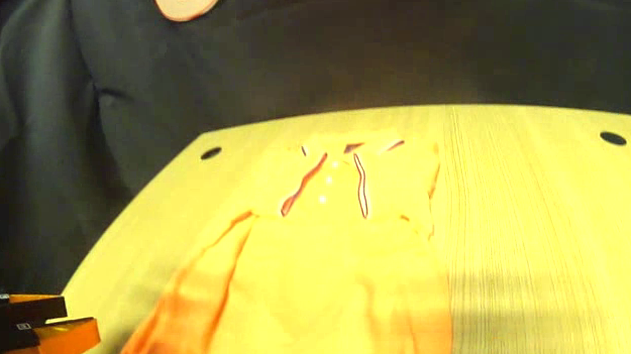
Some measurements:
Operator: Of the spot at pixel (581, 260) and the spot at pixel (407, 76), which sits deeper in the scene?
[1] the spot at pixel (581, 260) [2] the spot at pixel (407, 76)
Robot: 2
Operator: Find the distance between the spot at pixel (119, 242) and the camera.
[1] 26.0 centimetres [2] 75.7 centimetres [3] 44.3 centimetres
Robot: 3
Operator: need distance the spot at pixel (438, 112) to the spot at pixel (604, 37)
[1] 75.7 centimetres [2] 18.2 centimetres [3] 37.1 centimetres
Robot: 3
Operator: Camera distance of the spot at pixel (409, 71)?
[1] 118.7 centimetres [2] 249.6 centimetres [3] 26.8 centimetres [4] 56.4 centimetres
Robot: 4
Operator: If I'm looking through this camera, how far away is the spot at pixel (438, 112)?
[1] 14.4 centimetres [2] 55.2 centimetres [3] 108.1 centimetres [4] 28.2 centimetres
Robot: 2
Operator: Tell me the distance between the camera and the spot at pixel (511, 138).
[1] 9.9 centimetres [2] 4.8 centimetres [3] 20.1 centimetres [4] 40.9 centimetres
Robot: 4
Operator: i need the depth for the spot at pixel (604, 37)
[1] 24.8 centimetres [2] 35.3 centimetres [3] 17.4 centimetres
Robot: 2
